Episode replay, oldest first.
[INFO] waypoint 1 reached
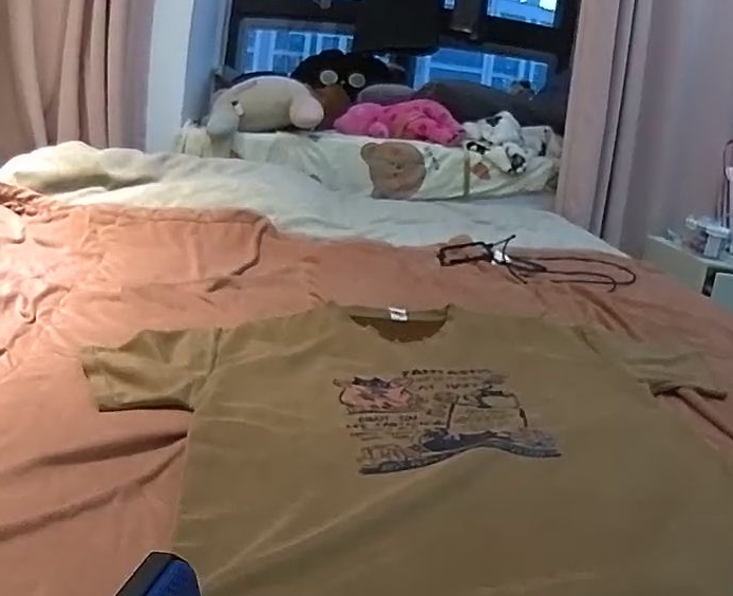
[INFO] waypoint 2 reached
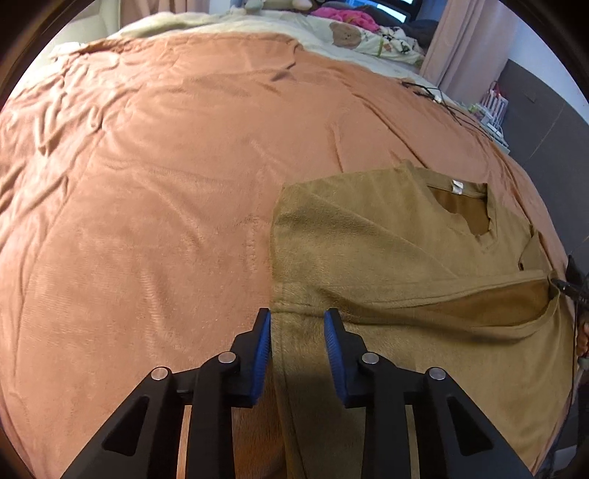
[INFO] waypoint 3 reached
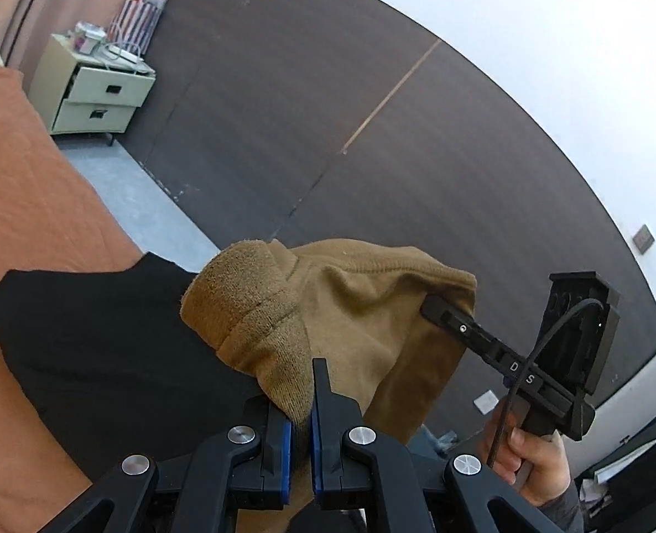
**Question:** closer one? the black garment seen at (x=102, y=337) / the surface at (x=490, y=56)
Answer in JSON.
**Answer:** {"result": "black garment seen at (x=102, y=337)"}

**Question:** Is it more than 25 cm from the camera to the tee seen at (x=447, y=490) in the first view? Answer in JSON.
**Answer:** {"result": true}

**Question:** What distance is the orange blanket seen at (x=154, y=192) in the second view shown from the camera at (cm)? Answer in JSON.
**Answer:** {"result_cm": 16.2}

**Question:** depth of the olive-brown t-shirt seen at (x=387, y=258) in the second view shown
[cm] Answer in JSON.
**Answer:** {"result_cm": 15.0}

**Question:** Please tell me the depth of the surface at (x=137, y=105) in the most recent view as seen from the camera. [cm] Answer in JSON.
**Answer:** {"result_cm": 116.2}

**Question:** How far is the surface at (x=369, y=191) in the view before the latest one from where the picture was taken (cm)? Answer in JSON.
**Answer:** {"result_cm": 19.2}

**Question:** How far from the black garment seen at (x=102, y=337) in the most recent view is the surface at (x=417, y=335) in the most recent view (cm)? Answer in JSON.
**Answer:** {"result_cm": 27.4}

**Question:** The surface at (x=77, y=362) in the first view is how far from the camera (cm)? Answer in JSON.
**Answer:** {"result_cm": 71.8}

